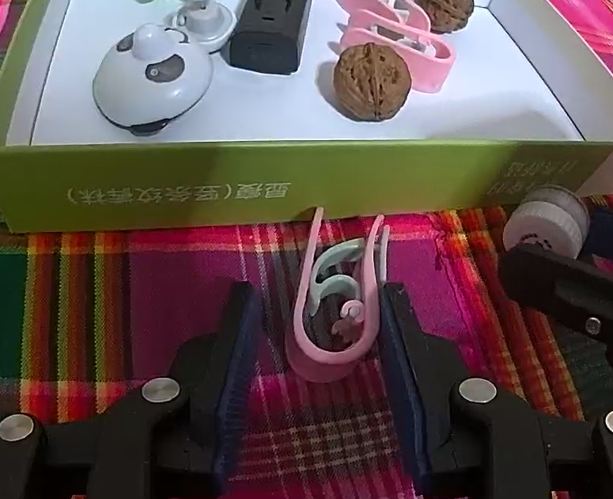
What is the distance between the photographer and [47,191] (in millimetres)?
107

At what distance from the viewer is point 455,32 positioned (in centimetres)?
22.8

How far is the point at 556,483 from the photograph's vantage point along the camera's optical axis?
6.8 centimetres

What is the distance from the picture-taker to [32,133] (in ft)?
0.455

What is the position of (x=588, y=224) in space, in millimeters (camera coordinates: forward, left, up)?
(145, -95, 5)

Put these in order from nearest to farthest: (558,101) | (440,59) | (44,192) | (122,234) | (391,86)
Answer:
(44,192), (122,234), (391,86), (440,59), (558,101)

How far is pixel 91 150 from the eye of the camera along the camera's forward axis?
100 mm

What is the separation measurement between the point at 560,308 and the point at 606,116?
0.397 ft

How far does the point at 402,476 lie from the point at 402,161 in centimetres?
8.4

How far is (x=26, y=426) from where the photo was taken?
70 millimetres

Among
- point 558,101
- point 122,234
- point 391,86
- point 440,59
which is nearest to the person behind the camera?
point 122,234

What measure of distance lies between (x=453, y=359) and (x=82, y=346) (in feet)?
0.292

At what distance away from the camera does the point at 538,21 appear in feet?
0.713

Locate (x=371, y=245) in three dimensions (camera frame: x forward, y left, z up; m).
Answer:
(0.133, -0.018, 0.001)

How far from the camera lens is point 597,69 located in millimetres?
187

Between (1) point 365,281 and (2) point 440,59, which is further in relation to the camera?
(2) point 440,59

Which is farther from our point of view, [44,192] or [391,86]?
[391,86]

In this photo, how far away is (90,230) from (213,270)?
36mm

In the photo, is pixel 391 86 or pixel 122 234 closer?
pixel 122 234

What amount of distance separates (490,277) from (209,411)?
0.107 meters

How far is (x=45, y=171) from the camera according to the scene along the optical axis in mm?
101

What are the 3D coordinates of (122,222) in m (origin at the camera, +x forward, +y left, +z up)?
(0.126, 0.050, 0.006)

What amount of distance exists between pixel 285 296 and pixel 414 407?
0.204ft
